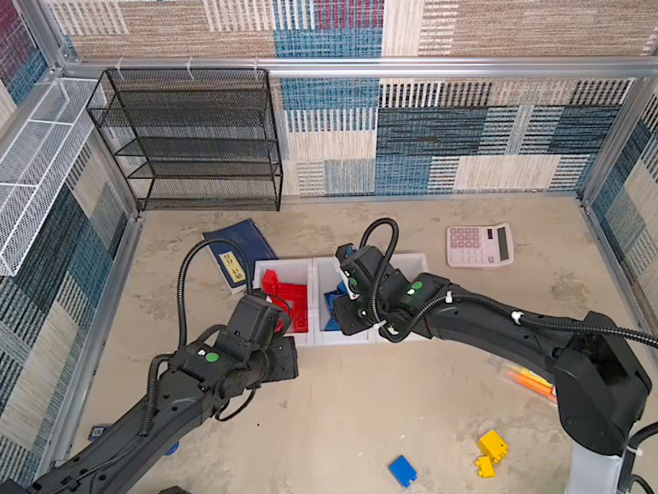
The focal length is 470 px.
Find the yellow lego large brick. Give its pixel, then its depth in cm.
(496, 448), 81.5 cm
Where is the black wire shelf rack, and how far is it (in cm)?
(184, 138), 111.4 cm
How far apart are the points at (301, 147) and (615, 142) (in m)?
0.741
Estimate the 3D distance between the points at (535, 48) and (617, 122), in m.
0.285
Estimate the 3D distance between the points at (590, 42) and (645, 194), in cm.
35.1
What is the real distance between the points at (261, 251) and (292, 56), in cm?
43.4
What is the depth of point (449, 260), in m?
1.092
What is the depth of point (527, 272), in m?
1.087
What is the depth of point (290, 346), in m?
0.765
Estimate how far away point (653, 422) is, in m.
0.506
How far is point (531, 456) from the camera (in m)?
0.833
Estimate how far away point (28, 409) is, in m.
0.848
